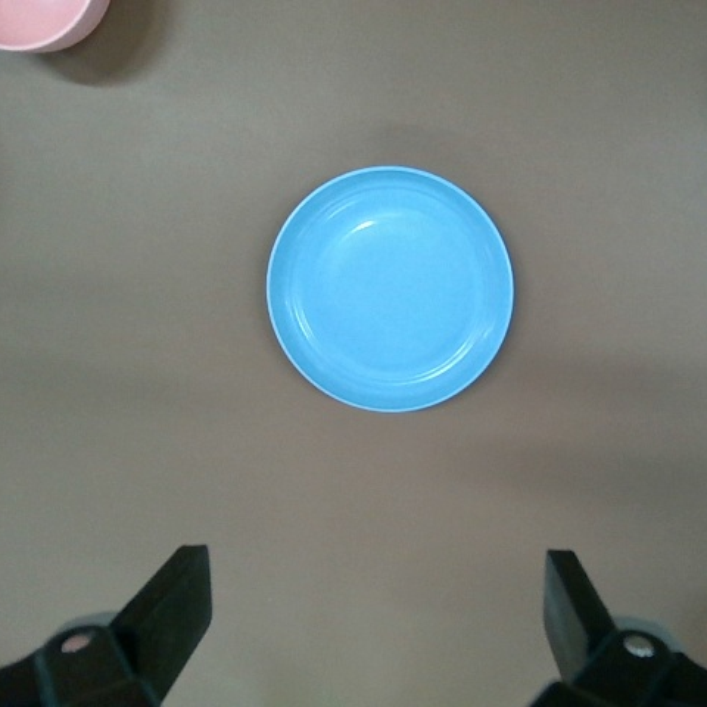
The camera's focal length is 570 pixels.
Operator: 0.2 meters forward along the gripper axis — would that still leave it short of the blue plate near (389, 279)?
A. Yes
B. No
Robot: A
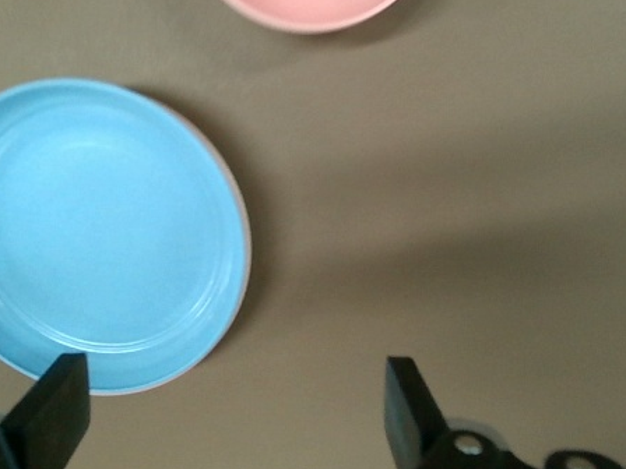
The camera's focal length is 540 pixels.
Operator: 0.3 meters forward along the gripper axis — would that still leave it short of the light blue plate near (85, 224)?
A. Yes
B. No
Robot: B
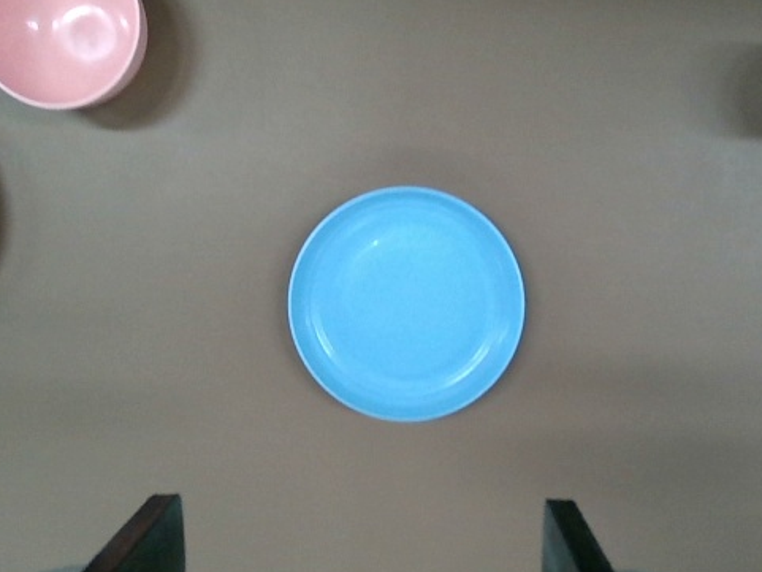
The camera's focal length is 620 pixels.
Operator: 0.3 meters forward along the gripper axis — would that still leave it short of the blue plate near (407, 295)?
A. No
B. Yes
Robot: B
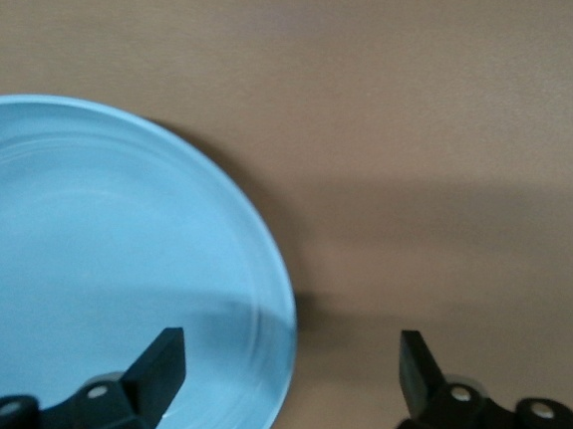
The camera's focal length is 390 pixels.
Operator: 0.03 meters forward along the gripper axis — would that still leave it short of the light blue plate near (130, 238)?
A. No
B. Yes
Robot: A
